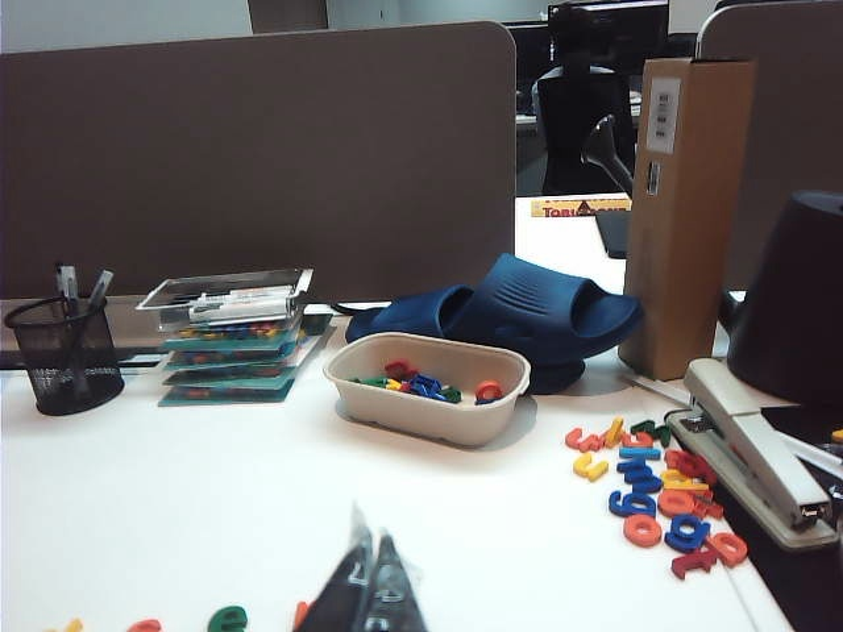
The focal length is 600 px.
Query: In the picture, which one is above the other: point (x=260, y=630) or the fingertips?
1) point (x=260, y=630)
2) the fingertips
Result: 2
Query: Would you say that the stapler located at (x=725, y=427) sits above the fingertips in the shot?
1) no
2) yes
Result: 2
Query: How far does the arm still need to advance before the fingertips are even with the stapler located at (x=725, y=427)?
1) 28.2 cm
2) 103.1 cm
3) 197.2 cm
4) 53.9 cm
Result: 1
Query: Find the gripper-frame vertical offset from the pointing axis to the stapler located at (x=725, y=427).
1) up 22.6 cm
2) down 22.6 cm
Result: 2
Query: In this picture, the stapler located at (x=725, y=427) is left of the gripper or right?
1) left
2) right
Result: 2
